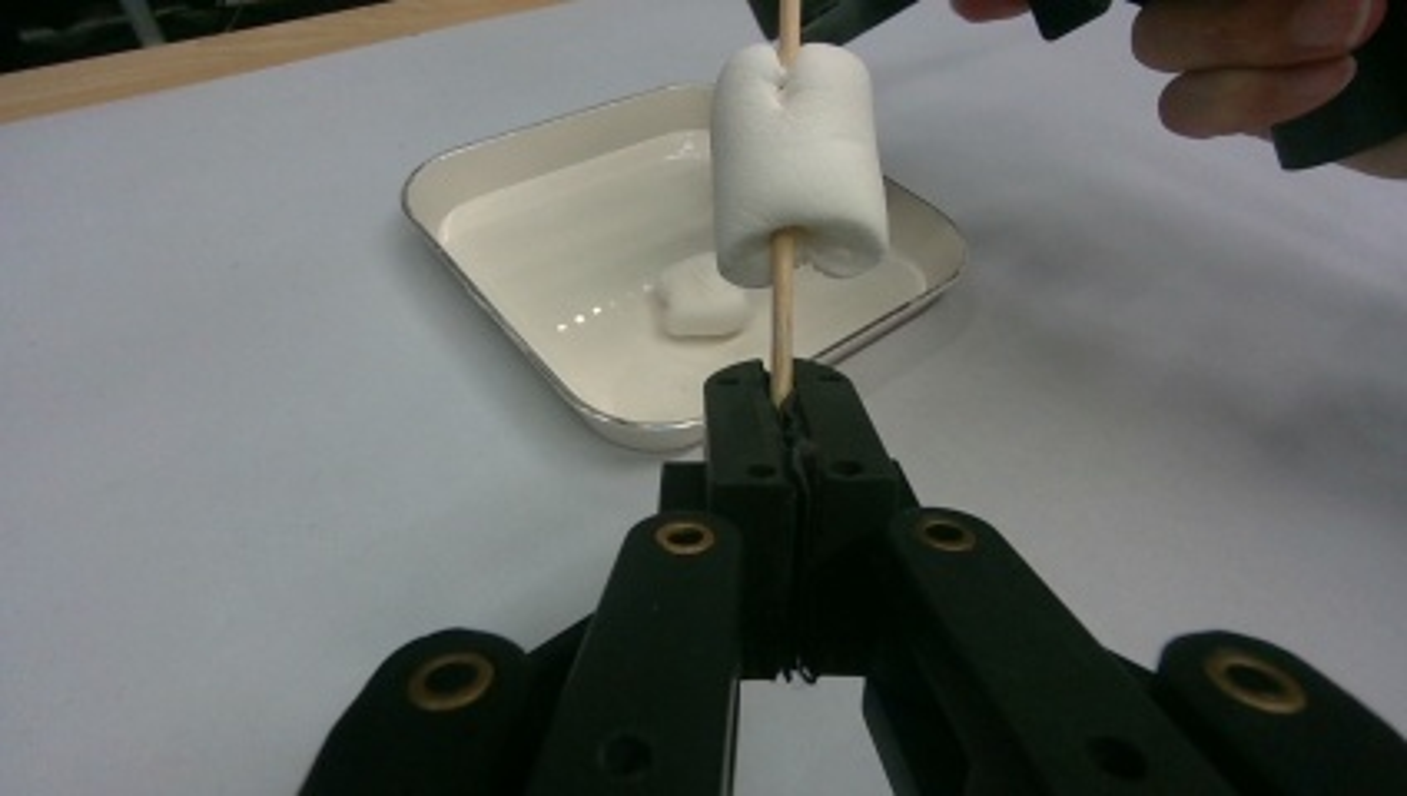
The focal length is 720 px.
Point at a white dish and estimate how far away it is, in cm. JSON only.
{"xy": [559, 207], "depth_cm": 26.8}
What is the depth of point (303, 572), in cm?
16.9
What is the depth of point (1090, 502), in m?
0.198
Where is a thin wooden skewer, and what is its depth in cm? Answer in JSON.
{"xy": [784, 383], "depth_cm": 10.6}
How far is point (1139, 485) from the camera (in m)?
0.203
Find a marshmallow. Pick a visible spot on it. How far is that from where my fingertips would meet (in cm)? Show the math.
Where the fingertips would meet: pixel (765, 446), depth ≈ 11.4 cm
Marshmallow: pixel (798, 177), depth ≈ 11.5 cm
Forward = object depth − fingertip depth = 11.5 − 11.4 = 0.1 cm
Right of the fingertips ≈ 0.5 cm
Down from the fingertips ≈ -4.3 cm
Distance = √(forward² + right² + down²) = √(0.1² + 0.5² + (-4.3)²) = 4.3 cm
